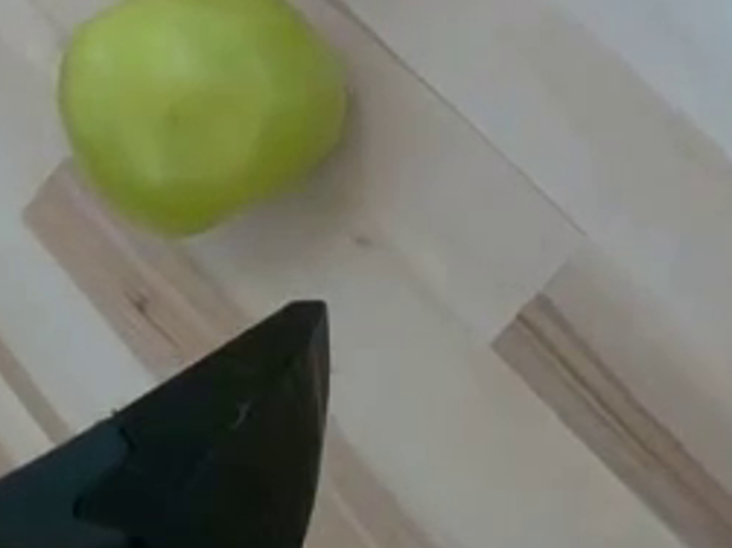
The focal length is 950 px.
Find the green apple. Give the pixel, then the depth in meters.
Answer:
[205,91], 0.248 meters

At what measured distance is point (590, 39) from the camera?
0.892ft

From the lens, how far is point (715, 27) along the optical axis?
258mm

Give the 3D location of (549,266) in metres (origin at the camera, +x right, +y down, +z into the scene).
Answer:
(0.054, -0.002, 0.277)

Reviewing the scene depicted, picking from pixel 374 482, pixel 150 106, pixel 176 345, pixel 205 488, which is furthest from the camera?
pixel 176 345

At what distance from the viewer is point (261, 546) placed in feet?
0.282

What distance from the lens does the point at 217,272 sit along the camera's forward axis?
0.321 m

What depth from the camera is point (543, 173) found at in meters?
0.278

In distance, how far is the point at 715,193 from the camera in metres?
0.258

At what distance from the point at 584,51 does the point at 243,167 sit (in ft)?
0.345

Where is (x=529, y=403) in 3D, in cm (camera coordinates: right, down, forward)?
(4.8, 3.8, 28.0)

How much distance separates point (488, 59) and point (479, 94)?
11 millimetres

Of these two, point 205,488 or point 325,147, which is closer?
point 205,488

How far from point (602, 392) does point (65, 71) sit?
174 mm

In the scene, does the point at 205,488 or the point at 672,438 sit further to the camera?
the point at 672,438

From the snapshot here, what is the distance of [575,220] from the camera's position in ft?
0.899

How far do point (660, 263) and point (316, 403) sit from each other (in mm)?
187

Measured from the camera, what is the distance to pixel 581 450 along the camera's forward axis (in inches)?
10.80
